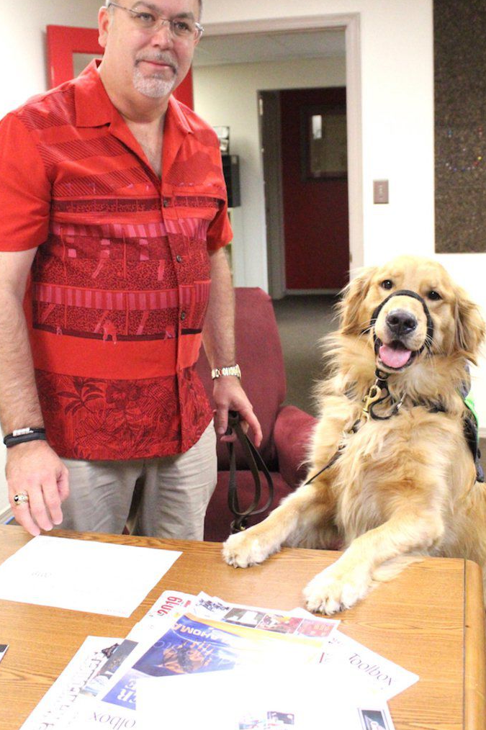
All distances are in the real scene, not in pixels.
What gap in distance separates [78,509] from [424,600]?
74 cm

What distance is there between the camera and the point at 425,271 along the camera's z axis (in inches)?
71.5

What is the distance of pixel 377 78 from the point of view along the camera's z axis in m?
4.31

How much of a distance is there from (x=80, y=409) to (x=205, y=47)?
19.3ft

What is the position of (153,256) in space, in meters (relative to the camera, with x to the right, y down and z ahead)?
(-0.18, -0.22, 1.54)

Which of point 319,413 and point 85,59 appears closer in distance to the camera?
point 319,413

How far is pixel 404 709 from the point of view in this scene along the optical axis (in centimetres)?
93

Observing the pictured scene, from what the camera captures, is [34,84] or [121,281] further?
[34,84]

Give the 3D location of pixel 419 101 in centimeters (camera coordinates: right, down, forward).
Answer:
(100, -149, 430)

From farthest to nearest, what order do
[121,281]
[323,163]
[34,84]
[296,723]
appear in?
[323,163], [34,84], [121,281], [296,723]

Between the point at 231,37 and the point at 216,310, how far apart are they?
10.4 feet

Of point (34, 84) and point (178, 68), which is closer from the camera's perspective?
point (178, 68)

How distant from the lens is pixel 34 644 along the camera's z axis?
3.54 feet

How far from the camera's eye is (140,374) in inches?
61.7

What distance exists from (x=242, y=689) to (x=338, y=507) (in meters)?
0.77

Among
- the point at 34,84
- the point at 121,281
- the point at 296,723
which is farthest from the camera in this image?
the point at 34,84

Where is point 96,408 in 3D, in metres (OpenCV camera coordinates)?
(-0.29, 0.09, 1.54)

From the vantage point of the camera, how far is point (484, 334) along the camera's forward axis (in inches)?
72.4

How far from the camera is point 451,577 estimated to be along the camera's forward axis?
123 centimetres

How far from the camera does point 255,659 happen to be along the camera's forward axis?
101 centimetres

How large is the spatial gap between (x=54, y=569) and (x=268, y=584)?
0.36 metres

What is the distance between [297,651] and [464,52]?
3937 mm

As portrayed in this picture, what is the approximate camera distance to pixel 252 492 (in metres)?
2.54
